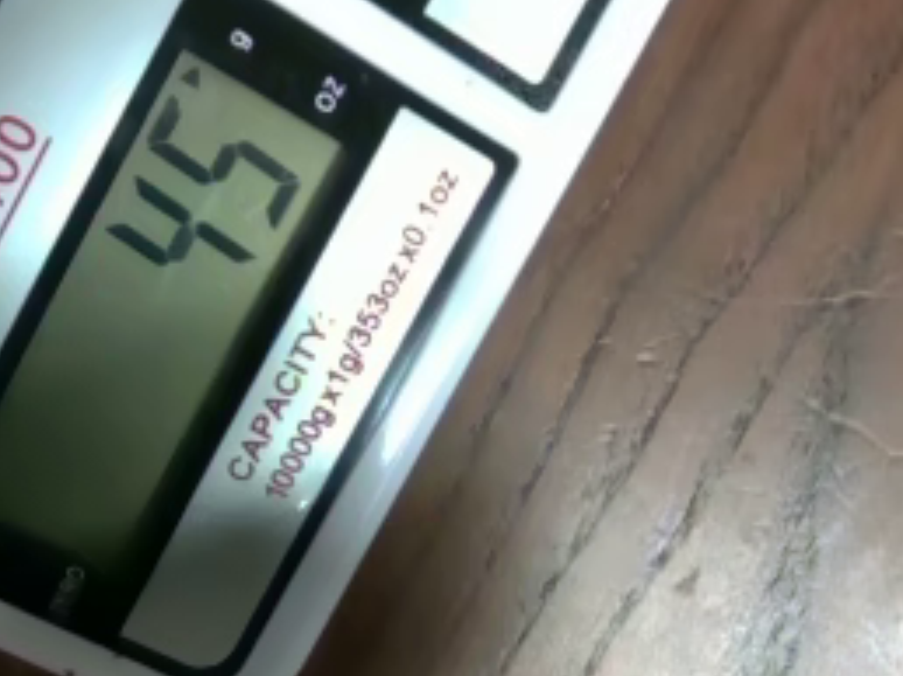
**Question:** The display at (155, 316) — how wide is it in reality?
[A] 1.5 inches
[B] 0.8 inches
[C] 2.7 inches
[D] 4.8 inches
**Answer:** B

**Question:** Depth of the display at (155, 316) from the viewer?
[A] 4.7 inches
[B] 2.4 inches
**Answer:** A

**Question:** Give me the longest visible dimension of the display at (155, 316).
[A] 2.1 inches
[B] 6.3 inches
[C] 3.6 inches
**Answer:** A

